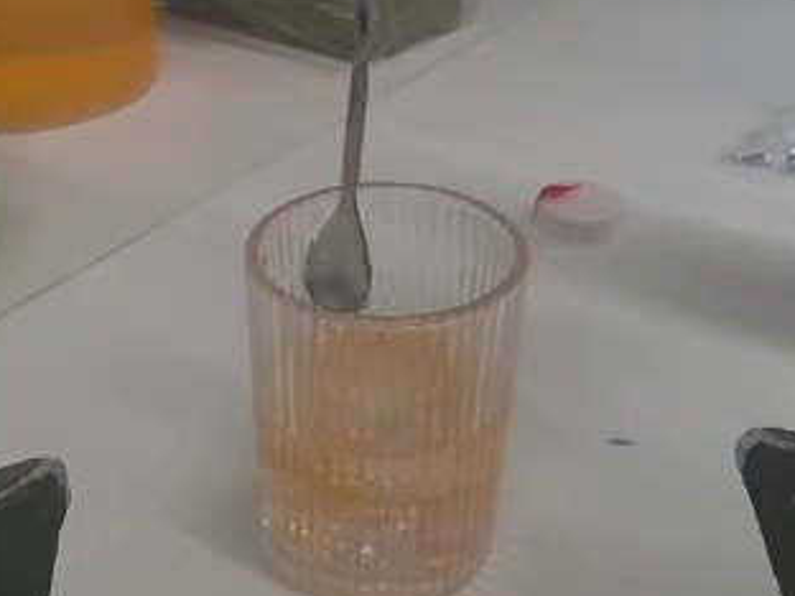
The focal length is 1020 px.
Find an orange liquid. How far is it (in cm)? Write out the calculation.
Position in the image: (378, 459)
Edges: (263, 471), (498, 471)
Size in the image = 498 - 263 = 235 px
Physical size ≈ 6.1 cm
Distance from the camera = focal length * physical size / size in the image = 1020 * 6.1 / 235 = 26.5 cm
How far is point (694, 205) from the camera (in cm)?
44.8
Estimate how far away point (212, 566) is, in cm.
28.4
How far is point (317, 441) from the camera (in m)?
0.242
